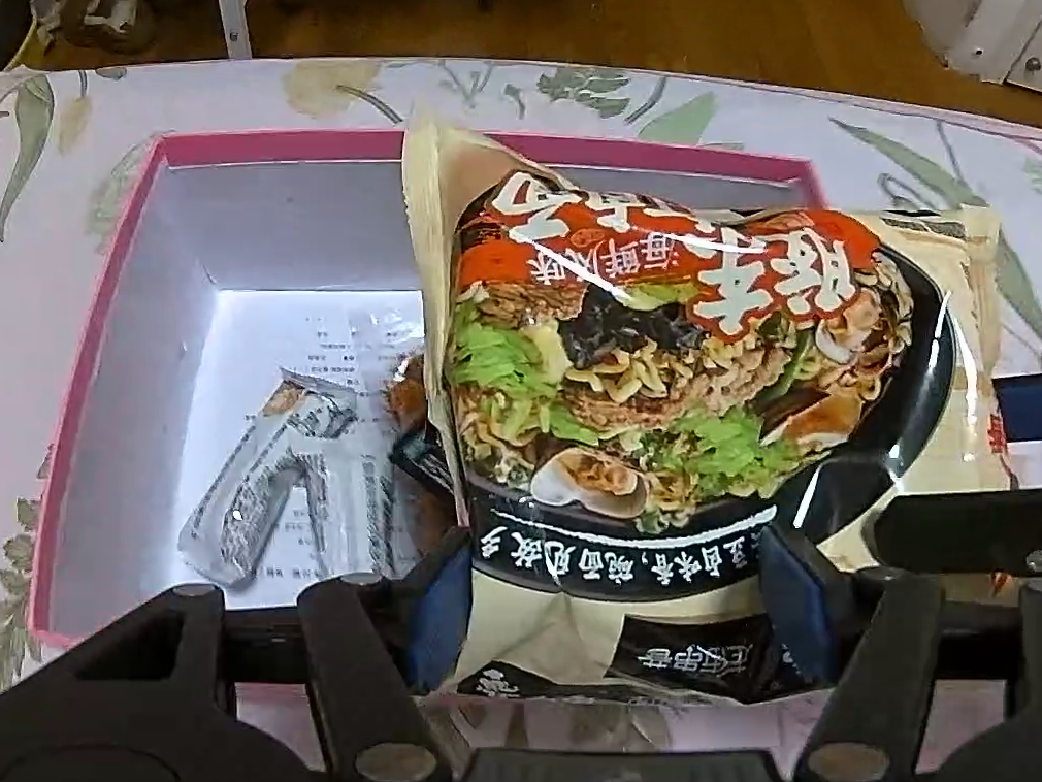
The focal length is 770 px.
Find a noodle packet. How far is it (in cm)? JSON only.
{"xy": [644, 378], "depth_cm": 16.0}
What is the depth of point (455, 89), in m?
0.464
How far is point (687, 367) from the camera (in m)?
0.162
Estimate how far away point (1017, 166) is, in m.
0.528
